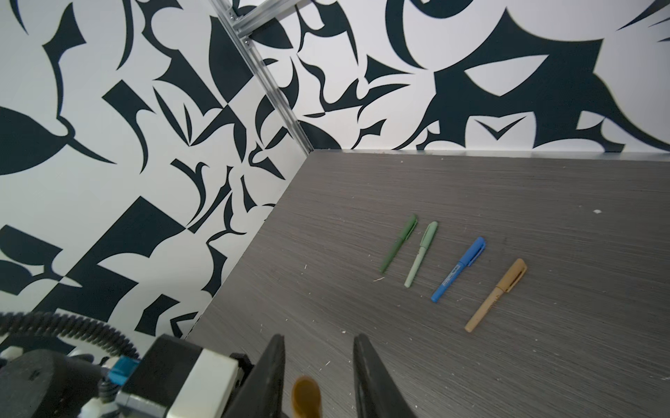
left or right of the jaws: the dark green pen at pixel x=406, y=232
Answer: right
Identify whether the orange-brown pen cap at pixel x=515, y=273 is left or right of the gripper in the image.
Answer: right
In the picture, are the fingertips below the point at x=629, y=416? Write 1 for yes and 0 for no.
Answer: 0
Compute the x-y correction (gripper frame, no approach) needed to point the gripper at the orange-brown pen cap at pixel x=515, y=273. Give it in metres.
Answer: 0.306m right; 0.157m down
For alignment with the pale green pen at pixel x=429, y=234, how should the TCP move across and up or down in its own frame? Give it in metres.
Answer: 0.221m right; 0.160m down
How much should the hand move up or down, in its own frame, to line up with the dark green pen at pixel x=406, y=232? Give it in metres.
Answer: 0.172m down
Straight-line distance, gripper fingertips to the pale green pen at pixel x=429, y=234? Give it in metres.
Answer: around 0.429m
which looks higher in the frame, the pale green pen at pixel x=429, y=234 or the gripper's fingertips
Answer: the pale green pen at pixel x=429, y=234
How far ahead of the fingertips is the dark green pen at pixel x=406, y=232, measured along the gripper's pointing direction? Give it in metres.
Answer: around 0.357m
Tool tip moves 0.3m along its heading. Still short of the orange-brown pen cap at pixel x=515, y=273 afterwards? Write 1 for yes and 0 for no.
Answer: 0
